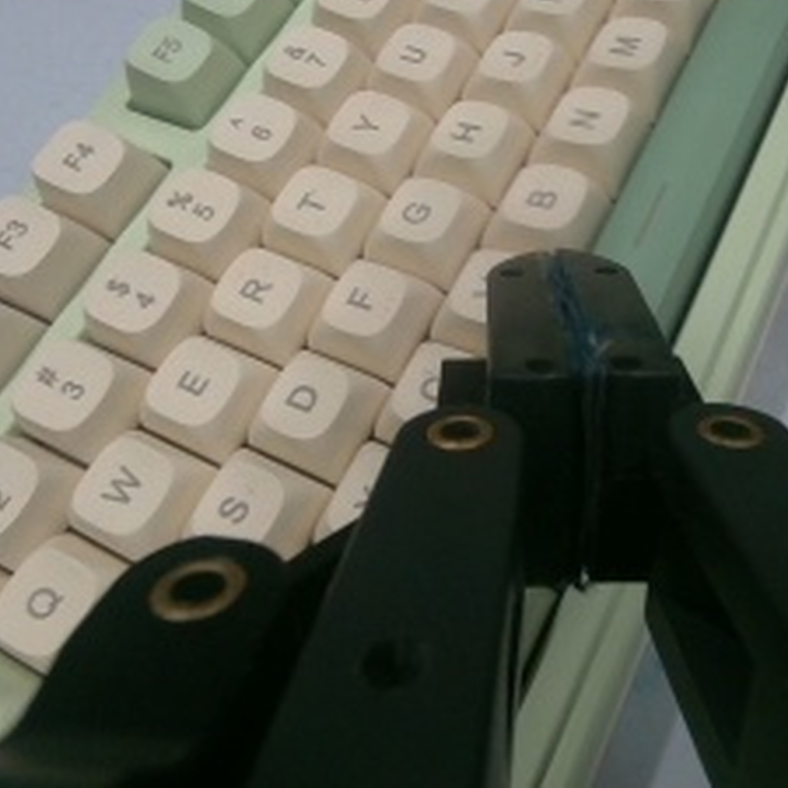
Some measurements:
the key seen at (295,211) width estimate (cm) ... 1.7
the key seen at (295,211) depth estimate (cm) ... 13.3
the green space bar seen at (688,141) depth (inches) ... 5.1
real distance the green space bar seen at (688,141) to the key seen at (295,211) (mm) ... 69
